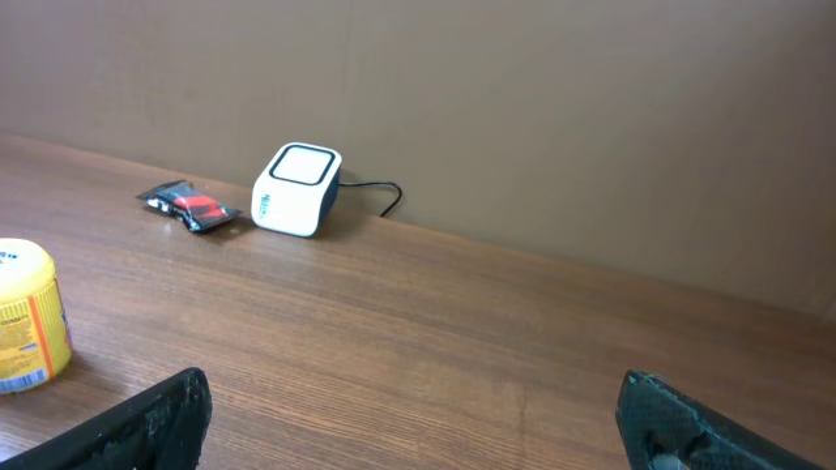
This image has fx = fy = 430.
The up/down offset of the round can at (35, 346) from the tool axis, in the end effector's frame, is 11.2 cm down.
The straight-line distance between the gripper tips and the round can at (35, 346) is 31.2 cm.
